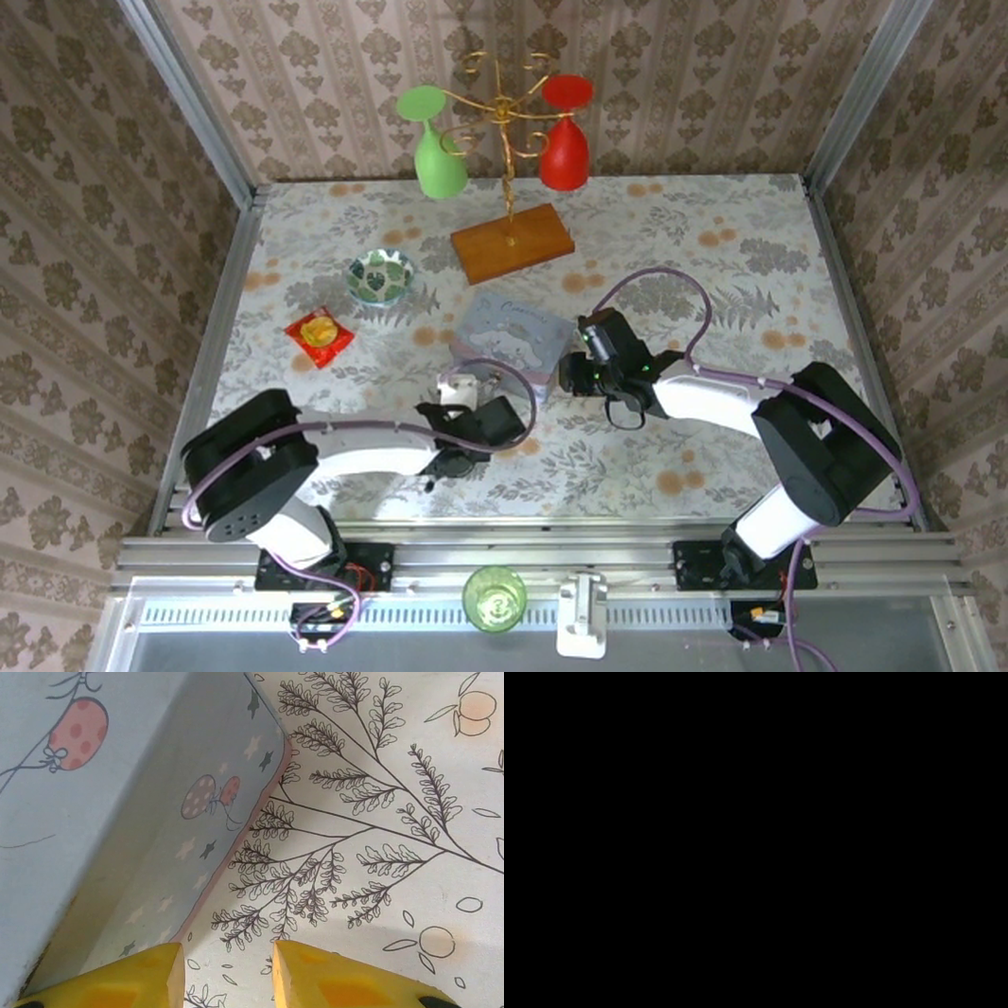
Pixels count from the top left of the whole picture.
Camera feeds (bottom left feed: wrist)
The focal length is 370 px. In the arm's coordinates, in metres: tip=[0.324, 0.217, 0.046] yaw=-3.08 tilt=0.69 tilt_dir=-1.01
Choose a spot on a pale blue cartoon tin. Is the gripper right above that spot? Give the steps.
Pale blue cartoon tin: pixel (61, 763)
Spot straight below the gripper: (263, 939)
Error right in the image ≈ -0.013 m
Error up in the image ≈ 0.041 m
Image right, in the arm's axes = (cos(yaw), sin(yaw)) = (cos(-3.08), sin(-3.08)) = (-0.998, -0.062)
Image up, in the arm's axes = (-sin(yaw), cos(yaw)) = (0.062, -0.998)
Move = error right × image right + error up × image up = -0.013 × (-0.998, -0.062) + 0.041 × (0.062, -0.998) = (0.016, -0.040) m
Goal = tip + move = (0.324, 0.217) + (0.016, -0.040) = (0.340, 0.177) m
Distance to move = √(0.016² + (-0.040)²) = 0.043 m
Lined up (within 0.02 m)? 0.043 ≥ 0.02, so no
